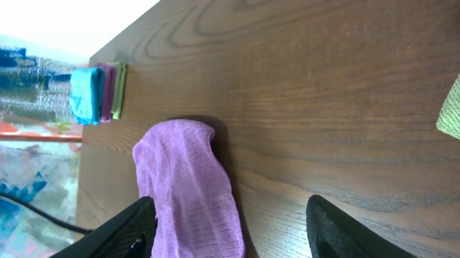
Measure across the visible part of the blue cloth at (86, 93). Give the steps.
True size: about 14.9 cm
Edge pixels: (85, 125), (87, 68)
Size in the image = sqrt((87 - 85)^2 + (125 - 68)^2) = 57 px
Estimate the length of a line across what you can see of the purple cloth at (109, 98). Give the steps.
True size: about 14.9 cm
Edge pixels: (106, 64), (111, 120)
Size in the image = sqrt((111 - 106)^2 + (120 - 64)^2) = 56 px
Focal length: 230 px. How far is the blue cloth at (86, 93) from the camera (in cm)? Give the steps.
Depth = focal length * true size / size in the image = 230 * 14.9 / 57 = 60.1 cm
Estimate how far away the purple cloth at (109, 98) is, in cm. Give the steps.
Depth = focal length * true size / size in the image = 230 * 14.9 / 56 = 61.2 cm
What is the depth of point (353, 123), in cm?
19.9
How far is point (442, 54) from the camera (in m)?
0.16
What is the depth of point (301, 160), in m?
0.23
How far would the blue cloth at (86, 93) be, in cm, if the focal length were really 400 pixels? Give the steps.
Depth = focal length * true size / size in the image = 400 * 14.9 / 57 = 104.6 cm
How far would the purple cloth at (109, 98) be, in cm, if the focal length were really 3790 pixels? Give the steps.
Depth = focal length * true size / size in the image = 3790 * 14.9 / 56 = 1008.4 cm
